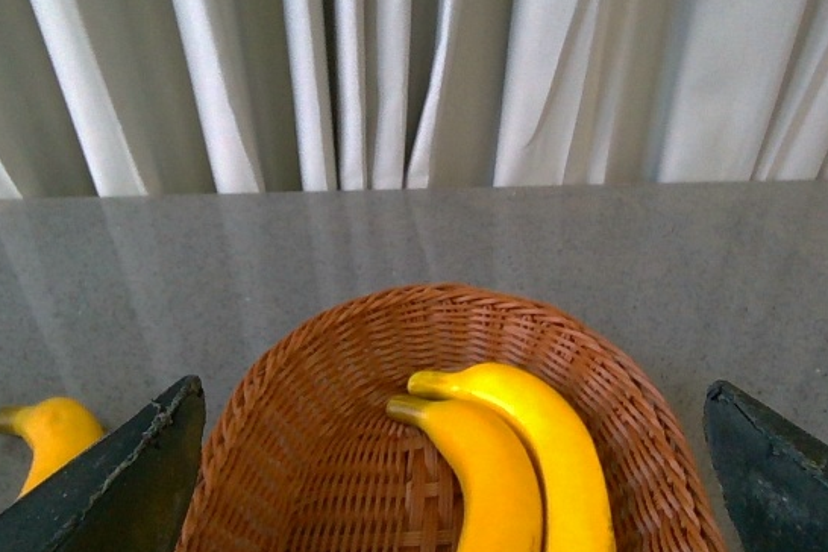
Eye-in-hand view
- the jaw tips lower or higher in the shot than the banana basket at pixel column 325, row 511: higher
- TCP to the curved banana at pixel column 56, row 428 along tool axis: 7.1 inches
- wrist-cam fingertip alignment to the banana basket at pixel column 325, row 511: left: 2.0 inches, down: 8.4 inches
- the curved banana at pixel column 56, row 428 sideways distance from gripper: left: 8.5 inches
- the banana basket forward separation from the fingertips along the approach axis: 5.5 inches
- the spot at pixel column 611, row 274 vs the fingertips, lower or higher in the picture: higher
